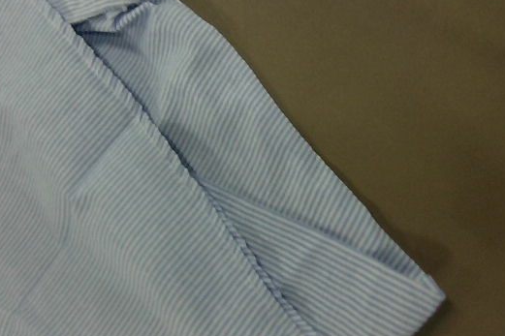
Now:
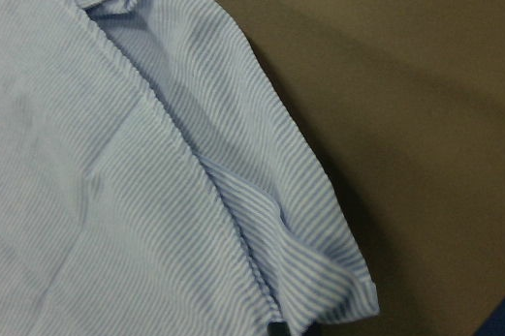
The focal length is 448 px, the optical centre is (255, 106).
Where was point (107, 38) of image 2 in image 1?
[95, 55]
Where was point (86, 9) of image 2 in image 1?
[72, 24]
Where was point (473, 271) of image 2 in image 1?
out of view
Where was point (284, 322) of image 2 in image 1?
out of view
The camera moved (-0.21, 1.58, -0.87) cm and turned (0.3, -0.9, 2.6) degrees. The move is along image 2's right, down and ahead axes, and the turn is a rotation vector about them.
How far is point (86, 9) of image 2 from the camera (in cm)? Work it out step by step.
Match in image 1: (72, 24)
Lens distortion: small
Corrected for the turn = (72, 24) rotated by (-0.3, 0.9, -2.6) degrees = (77, 35)
Disparity in y = 35 − 9 = 26 px
Pixels from centre = 35 − 106 = -71 px
Depth = (focal length × move down − pixels from centre × move ahead) ÷ disparity = (448 × 1.58 − (-71) × (-0.87)) ÷ 26 = (707.84 − 61.77) ÷ 26 = 646.07 ÷ 26 = 24.8 cm
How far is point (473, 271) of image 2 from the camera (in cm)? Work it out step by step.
Match in image 1: out of view, so can't triangulate
Depth ≈ 17.8 cm
